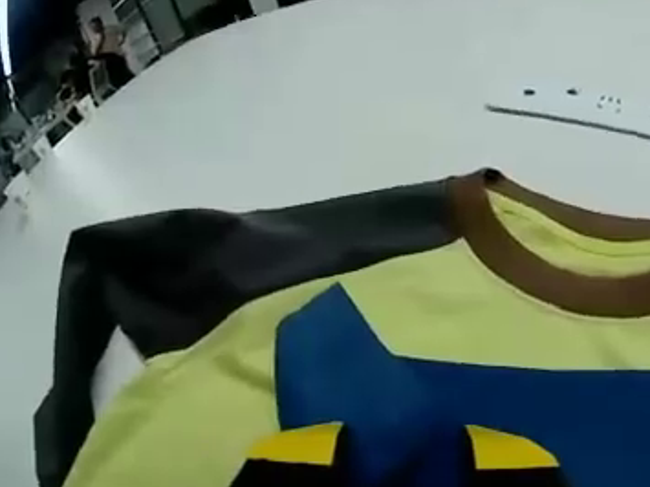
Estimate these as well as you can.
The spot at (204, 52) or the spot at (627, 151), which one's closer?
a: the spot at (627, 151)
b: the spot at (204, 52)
a
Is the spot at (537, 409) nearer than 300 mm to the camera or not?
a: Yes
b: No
a
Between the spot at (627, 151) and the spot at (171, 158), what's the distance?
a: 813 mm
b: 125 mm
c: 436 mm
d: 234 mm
c
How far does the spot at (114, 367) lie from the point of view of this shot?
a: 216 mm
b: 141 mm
a
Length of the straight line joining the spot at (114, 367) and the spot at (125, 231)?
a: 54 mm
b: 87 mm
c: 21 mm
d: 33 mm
b
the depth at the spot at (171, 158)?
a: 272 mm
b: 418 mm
b
